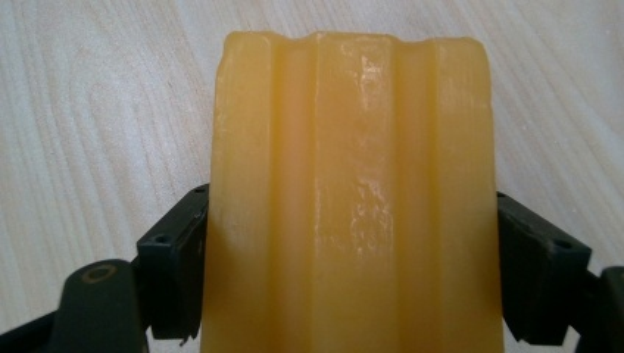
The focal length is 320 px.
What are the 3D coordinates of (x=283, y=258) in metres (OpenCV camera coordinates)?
(-0.006, 0.019, 0.072)

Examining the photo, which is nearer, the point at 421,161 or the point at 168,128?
the point at 421,161

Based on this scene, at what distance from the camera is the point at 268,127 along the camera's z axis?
74 mm

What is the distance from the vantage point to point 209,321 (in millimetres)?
72

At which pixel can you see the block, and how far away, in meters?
(353, 199), 0.071 meters

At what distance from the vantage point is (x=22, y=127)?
0.358 feet

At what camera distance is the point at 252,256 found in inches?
2.85

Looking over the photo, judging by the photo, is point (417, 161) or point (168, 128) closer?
point (417, 161)

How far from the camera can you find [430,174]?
73 millimetres

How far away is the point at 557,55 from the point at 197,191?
0.444 feet

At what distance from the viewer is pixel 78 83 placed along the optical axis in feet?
0.365

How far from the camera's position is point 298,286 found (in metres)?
0.071

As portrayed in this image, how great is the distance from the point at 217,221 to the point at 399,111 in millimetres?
49

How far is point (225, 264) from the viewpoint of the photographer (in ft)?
0.238

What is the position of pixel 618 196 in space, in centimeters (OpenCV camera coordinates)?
(10.5, 0.7, 10.9)

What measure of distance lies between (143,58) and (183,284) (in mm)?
86

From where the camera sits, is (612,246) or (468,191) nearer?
(468,191)

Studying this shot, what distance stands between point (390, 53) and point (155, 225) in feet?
0.238
